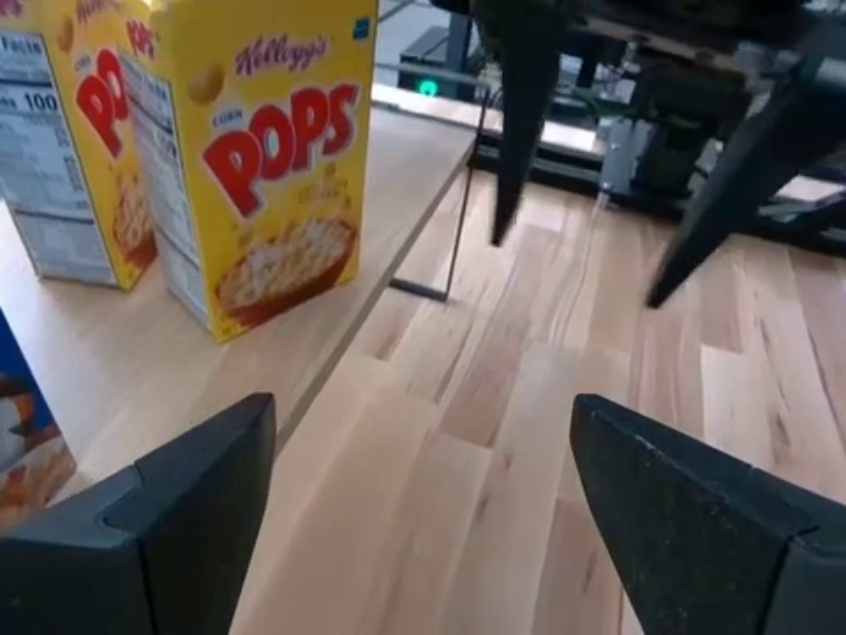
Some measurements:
Which side of the image, left or right, is nearer to the yellow boxes @ 259,168? Left
A card covers exactly one half of the image, left or right. Which half must it be if the part of the yellow boxes @ 259,168 is hidden? Left
